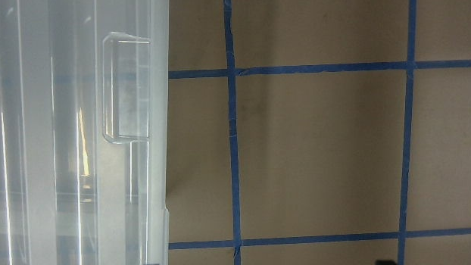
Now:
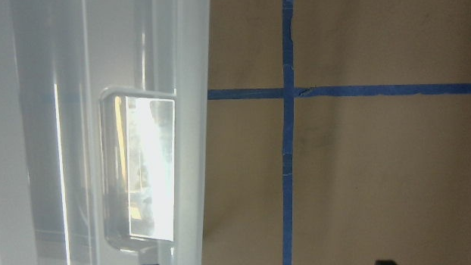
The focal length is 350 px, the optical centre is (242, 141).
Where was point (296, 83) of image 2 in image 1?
[236, 65]
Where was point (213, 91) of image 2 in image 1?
[175, 73]
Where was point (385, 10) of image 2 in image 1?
[295, 12]
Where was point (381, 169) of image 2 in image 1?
[302, 129]
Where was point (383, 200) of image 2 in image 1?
[306, 153]
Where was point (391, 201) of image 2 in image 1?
[311, 153]
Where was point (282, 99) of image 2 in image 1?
[226, 77]
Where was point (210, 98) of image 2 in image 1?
[172, 77]
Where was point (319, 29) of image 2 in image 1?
[250, 25]
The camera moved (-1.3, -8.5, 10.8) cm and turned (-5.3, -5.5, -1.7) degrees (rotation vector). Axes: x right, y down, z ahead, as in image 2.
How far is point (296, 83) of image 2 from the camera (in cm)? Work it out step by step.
Match in image 1: (236, 65)
Lens distortion: small
Corrected for the turn = (236, 65) rotated by (5.3, 5.5, 1.7) degrees = (273, 30)
Parallax in y = 30 − 83 = -53 px
Pixels from centre = 30 − 141 = -111 px
Depth = (focal length × move down − pixels from centre × move ahead) ÷ parallax = (350 × (-8.5) − (-111) × 10.8) ÷ (-53) = (-2975 − (-1198.8)) ÷ (-53) = -1776.2 ÷ (-53) = 33.5 cm
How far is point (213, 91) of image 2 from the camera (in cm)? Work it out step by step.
Match in image 1: (175, 73)
Lens distortion: small
Corrected for the turn = (175, 73) rotated by (5.3, 5.5, 1.7) degrees = (211, 38)
Parallax in y = 38 − 91 = -53 px
Pixels from centre = 38 − 141 = -103 px
Depth = (focal length × move down − pixels from centre × move ahead) ÷ parallax = (350 × (-8.5) − (-103) × 10.8) ÷ (-53) = (-2975 − (-1112.4)) ÷ (-53) = -1862.6 ÷ (-53) = 35.1 cm
